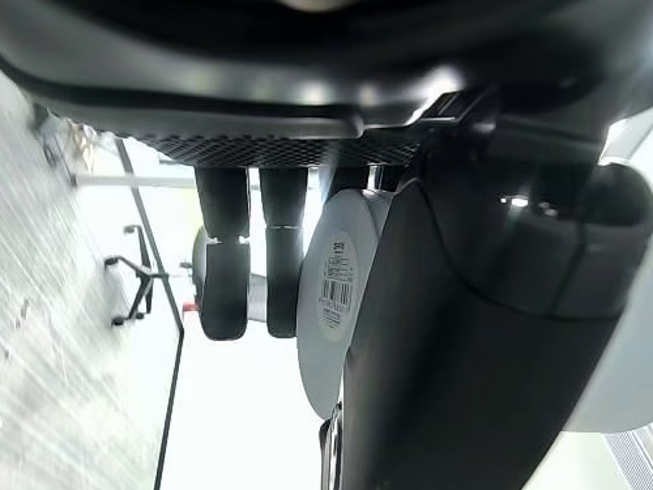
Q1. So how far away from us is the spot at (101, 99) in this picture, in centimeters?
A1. Close to 6.2 centimeters.

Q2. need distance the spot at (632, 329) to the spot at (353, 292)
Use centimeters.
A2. About 6.9 centimeters apart.

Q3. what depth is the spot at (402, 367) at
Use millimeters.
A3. The camera is 73 millimeters from the spot at (402, 367).

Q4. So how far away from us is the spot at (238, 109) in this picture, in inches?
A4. The spot at (238, 109) sits about 2.4 inches away.

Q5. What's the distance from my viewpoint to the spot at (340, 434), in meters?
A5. 0.091 meters.

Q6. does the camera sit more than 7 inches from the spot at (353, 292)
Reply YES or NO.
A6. NO.

